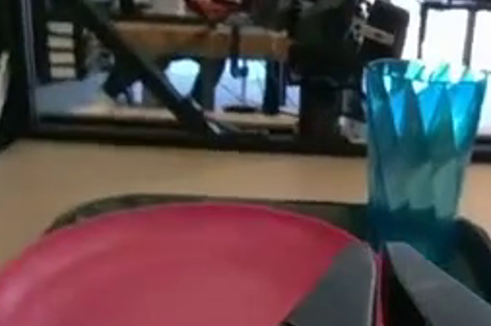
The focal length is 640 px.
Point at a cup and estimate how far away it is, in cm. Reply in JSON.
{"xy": [424, 97], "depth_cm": 43.8}
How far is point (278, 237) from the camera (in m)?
0.482
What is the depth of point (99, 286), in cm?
42.9
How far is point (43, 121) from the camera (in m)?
0.774
